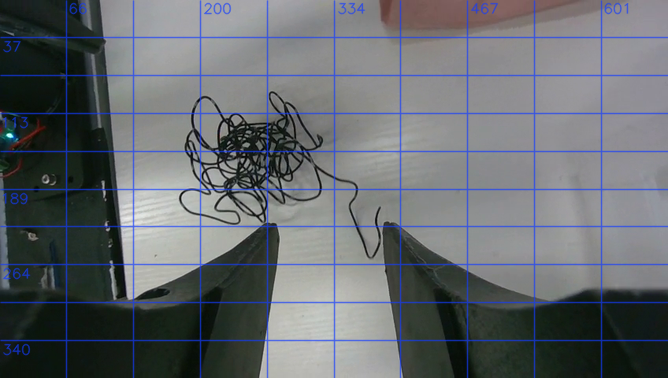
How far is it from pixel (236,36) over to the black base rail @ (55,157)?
About 19.2 centimeters.

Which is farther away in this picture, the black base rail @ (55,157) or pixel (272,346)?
The black base rail @ (55,157) is deeper.

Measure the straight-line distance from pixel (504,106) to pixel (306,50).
14.2 centimeters or so.

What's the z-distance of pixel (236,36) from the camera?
Pixel (236,36) sits about 26.8 centimeters away.

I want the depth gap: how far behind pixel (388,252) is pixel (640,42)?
Around 5.6 centimeters deeper.

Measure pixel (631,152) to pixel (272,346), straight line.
Around 25.5 centimeters.

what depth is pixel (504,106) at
21.2 centimeters or so.

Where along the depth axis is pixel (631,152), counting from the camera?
About 19.2 centimeters from the camera.

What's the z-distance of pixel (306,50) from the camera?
Close to 25.1 centimeters.

